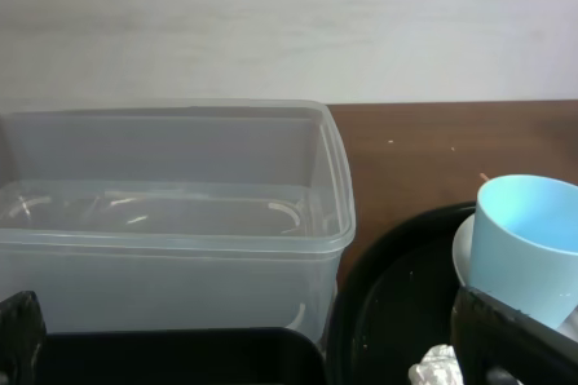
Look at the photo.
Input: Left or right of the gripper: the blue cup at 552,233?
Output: right
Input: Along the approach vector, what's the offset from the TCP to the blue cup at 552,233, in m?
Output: 0.157 m
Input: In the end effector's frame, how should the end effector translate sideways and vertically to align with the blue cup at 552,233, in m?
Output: 0.201 m to the right / 0.091 m down
